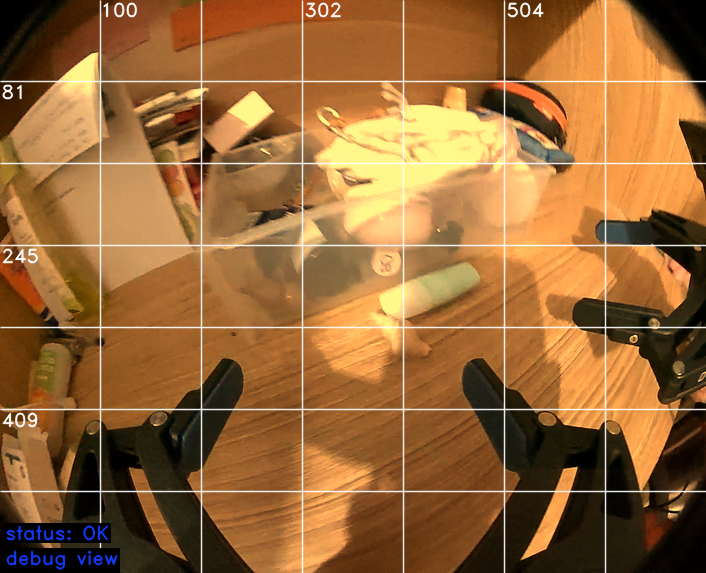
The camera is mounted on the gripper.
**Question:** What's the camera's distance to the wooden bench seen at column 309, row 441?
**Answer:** 11.9cm

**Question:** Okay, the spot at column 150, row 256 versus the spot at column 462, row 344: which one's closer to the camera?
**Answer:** The spot at column 462, row 344

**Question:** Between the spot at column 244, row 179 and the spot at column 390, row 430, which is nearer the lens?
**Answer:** The spot at column 390, row 430

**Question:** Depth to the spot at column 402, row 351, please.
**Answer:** 14.4cm

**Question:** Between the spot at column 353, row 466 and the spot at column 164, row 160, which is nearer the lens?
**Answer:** The spot at column 353, row 466

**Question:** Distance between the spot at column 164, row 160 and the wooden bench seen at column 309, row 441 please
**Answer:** 25.0cm

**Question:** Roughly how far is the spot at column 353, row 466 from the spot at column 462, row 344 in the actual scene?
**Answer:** 9.2cm

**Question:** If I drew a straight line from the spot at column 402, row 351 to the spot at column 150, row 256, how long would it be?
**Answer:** 24.9cm

